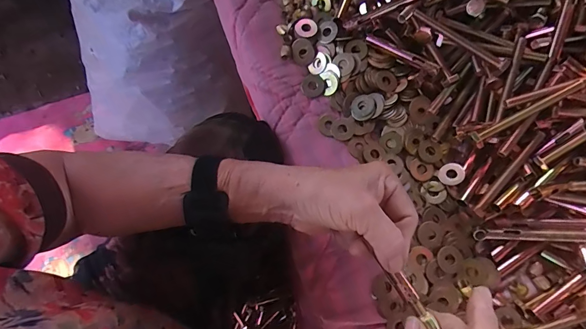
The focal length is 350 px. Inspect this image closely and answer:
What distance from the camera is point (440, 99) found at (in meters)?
0.37

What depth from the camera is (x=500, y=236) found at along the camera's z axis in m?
0.34

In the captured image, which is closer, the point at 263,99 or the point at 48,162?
the point at 48,162

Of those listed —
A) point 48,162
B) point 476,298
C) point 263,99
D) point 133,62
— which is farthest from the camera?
point 133,62

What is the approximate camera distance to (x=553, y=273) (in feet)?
1.12

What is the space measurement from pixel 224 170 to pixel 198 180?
0.91 inches

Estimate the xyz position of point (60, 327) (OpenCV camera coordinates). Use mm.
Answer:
(-151, 106, 228)

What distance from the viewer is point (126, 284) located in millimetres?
365

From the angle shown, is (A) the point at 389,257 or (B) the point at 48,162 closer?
(A) the point at 389,257

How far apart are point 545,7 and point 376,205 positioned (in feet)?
1.03

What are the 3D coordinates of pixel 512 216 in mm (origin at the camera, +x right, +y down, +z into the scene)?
(218, 51, 350)

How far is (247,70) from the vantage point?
0.40m

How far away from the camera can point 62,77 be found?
1.02 m

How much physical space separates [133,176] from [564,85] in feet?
1.29

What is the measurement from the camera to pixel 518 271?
344mm

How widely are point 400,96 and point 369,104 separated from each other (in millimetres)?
36

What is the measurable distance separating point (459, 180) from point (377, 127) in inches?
3.81

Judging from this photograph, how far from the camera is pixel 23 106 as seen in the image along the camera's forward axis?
97.3 centimetres

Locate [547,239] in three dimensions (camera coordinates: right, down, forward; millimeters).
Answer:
(236, 70, 327)

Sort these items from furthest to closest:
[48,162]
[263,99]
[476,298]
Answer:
[263,99]
[48,162]
[476,298]

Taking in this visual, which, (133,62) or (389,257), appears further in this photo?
(133,62)

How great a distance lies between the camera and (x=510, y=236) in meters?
0.33

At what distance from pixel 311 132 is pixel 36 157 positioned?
242 mm
